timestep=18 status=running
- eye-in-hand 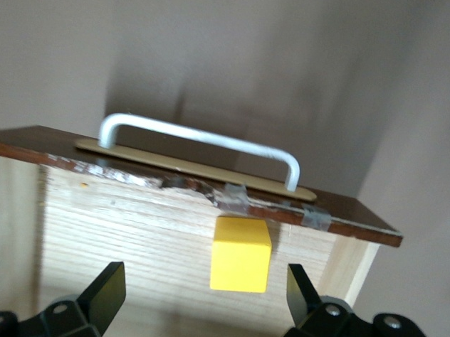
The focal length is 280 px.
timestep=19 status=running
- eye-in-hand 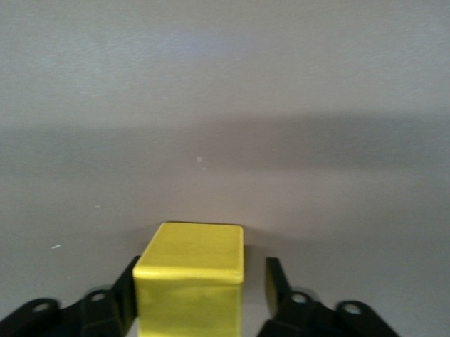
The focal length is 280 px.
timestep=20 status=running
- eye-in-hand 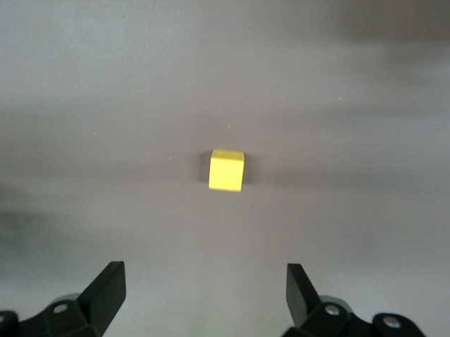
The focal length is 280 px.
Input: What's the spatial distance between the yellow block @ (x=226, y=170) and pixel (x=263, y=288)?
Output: 0.288 metres
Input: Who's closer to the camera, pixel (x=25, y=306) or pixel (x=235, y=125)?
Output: pixel (x=235, y=125)
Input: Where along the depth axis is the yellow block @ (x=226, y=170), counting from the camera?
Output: 0.419 metres
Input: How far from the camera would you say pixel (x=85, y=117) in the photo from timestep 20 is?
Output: 0.449 metres
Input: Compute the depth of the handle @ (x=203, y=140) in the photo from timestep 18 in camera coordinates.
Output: 0.224 metres
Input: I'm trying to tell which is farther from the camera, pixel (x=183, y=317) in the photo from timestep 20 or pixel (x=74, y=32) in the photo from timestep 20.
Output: pixel (x=183, y=317) in the photo from timestep 20
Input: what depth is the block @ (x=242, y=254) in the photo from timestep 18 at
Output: 0.232 metres
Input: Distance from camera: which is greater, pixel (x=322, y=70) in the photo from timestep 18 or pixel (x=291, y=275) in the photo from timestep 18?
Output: pixel (x=322, y=70) in the photo from timestep 18
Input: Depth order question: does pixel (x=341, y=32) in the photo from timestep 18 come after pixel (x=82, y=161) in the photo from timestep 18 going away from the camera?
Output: yes
